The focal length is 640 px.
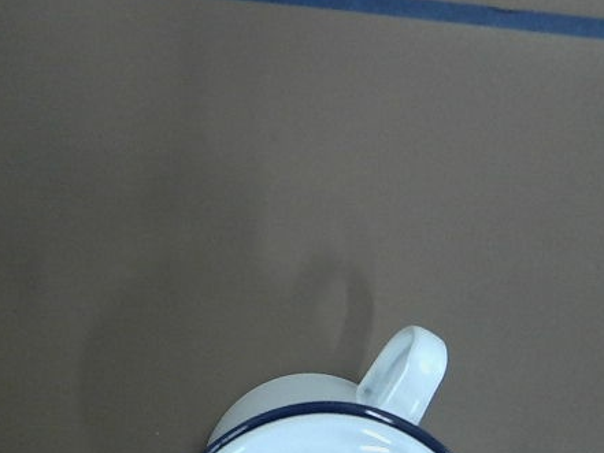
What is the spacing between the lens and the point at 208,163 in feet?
0.965

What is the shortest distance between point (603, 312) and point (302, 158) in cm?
15.7

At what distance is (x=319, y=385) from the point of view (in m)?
0.277

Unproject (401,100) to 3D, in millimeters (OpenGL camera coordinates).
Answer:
(46, 58, -299)

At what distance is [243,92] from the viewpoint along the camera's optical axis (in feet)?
0.974

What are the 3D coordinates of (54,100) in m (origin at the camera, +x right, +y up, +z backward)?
(-0.114, 0.058, -0.293)

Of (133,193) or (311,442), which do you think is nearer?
(311,442)

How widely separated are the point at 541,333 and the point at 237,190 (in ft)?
0.509

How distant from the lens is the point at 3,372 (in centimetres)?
28.3

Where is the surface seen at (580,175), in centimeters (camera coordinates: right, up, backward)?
(12.9, 2.3, -30.0)

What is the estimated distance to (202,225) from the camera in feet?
0.958

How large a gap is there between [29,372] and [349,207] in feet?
0.539

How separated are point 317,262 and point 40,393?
0.139 metres

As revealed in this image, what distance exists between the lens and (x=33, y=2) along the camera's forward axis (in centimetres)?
29.5

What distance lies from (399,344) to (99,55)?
187 millimetres

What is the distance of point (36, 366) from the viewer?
0.932ft

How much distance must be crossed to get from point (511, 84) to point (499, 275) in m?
0.089

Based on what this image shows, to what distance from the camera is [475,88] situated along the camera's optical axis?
30.1cm

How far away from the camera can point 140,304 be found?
0.946ft

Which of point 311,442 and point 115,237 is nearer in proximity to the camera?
point 311,442
